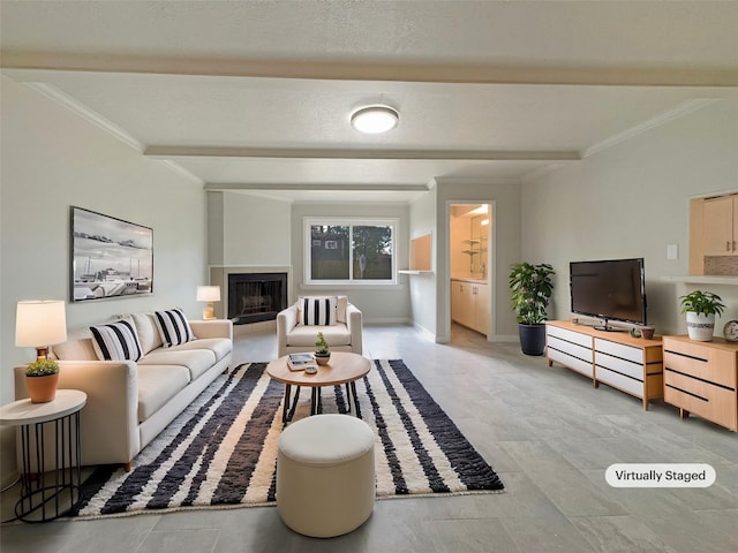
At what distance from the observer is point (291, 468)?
1.65 meters

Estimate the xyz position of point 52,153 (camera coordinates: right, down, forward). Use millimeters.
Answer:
(-2332, -905, 2631)

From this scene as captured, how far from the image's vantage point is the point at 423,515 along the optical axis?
5.81ft

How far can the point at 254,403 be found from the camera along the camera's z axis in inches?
124

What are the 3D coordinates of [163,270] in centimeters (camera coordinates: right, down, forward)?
(-258, -8, 447)

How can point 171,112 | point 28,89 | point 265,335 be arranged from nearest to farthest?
point 28,89 < point 171,112 < point 265,335

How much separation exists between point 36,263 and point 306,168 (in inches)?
124

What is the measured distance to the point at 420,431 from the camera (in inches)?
103

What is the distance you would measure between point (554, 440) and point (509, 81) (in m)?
2.53

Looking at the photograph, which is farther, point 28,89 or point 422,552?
point 28,89

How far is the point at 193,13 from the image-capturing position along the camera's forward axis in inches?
75.1

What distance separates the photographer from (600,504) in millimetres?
1851

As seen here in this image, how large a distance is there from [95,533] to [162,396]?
893 mm

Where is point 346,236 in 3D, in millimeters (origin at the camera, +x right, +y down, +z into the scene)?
(-476, -843, 7562)

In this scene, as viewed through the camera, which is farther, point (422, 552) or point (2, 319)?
point (2, 319)

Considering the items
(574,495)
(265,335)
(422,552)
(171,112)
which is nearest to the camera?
(422,552)

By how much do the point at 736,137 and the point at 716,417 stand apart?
2.10m

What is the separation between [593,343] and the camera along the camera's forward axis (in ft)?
11.7

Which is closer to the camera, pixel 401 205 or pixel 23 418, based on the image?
pixel 23 418

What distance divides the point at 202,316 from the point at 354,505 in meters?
4.77

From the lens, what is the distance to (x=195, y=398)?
3.16 metres

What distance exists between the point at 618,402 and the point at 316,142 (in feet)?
12.8

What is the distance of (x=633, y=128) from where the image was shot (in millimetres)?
3551
